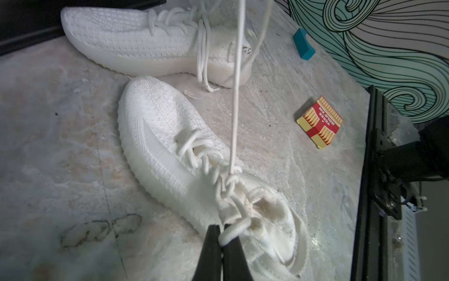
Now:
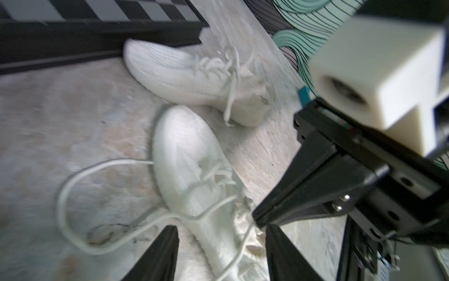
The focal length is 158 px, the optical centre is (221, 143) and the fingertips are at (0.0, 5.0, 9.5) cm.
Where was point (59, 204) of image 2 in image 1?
[19, 213]
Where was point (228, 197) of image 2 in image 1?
[212, 169]
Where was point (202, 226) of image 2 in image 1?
[188, 206]
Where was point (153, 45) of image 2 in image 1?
[97, 9]
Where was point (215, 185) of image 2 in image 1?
[195, 158]
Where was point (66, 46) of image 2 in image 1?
out of view
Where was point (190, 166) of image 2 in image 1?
[163, 143]
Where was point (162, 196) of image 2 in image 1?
[139, 183]
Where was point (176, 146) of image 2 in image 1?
[143, 124]
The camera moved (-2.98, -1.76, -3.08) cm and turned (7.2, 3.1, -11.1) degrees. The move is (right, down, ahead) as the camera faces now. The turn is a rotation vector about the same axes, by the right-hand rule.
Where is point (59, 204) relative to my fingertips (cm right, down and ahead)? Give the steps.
In image 1: (19, 213)
Lens distortion: small
With the camera's turn undone = (19, 213) rotated by (-7.2, -3.1, 11.1) degrees = (-31, 197)
Disparity in x = -31 − 59 = -90 px
Pixels from centre = -31 − 221 = -252 px
Depth = (focal length × move right − pixels from centre × move ahead) ÷ disparity = (158 × (-2.98) − (-252) × (-3.08)) ÷ (-90) = (-470.84 − 776.16) ÷ (-90) = -1247 ÷ (-90) = 13.9 cm
Right of the camera ≈ -14.3 cm
Down from the camera ≈ 5.1 cm
From the fingertips = (right, down, depth) − fingertips = (-14.3, 5.1, 13.9) − (0.0, 5.0, 9.5) = (-14.3, 0.1, 4.4) cm
If I closed now, would that point be between the fingertips? no
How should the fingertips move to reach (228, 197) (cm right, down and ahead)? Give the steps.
In image 1: (212, 169)
Lens distortion: small
With the camera's turn undone = (212, 169) rotated by (-7.2, -3.1, 11.1) degrees = (196, 187)
Disparity in x = 196 − 228 = -32 px
Pixels from centre = 196 − 221 = -25 px
Depth = (focal length × move right − pixels from centre × move ahead) ÷ disparity = (158 × (-2.98) − (-25) × (-3.08)) ÷ (-32) = (-470.84 − 77) ÷ (-32) = -547.84 ÷ (-32) = 17.1 cm
Right of the camera ≈ 0.8 cm
Down from the camera ≈ 5.5 cm
From the fingertips = (right, down, depth) − fingertips = (0.8, 5.5, 17.1) − (0.0, 5.0, 9.5) = (0.8, 0.5, 7.6) cm
If I closed now, would that point be between the fingertips? no
